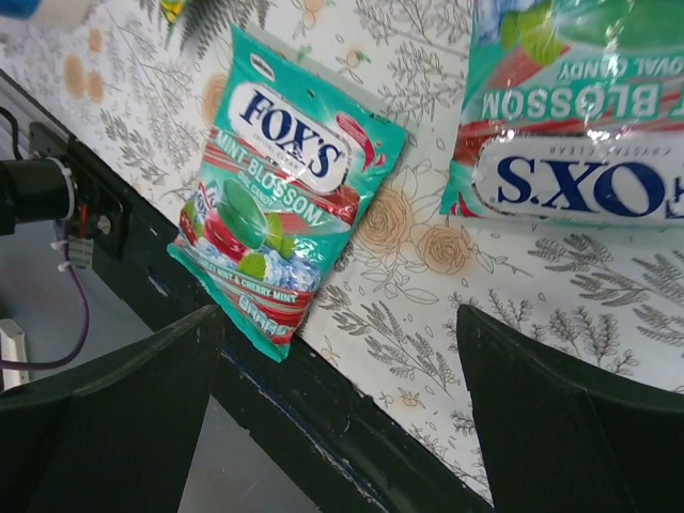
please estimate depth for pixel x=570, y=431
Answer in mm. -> 74 mm.
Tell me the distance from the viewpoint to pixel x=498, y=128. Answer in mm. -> 163 mm.
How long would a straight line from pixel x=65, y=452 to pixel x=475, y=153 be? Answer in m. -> 0.165 m.
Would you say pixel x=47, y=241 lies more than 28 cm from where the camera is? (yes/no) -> Yes.
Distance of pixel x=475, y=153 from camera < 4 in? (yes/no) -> No.
